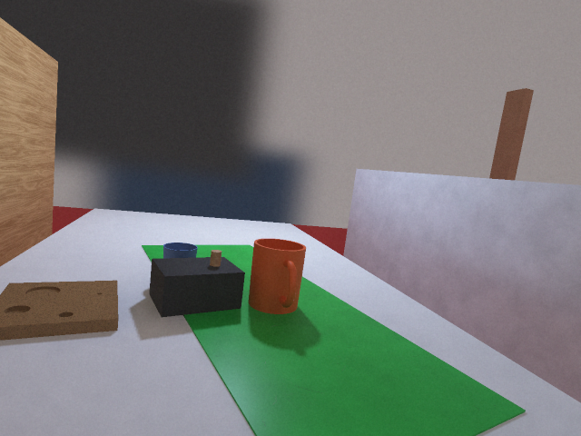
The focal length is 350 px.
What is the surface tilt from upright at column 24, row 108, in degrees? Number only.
0

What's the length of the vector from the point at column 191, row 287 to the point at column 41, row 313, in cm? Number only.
16

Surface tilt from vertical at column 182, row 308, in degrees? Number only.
0

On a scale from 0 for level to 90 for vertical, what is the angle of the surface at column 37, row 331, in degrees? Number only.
90

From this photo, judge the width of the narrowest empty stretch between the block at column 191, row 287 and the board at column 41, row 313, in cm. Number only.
4

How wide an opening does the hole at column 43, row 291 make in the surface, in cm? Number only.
4

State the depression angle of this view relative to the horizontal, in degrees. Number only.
8

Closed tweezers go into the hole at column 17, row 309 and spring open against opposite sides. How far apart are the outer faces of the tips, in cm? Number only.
2

